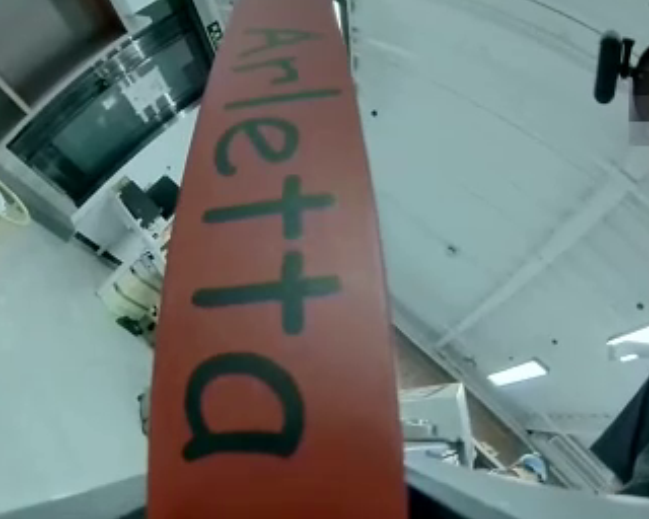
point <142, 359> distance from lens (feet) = 8.5
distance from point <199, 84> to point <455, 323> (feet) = 15.5
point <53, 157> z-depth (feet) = 8.7
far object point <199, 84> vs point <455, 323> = point <455, 323>
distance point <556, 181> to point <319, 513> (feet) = 7.8
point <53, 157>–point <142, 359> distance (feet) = 8.0
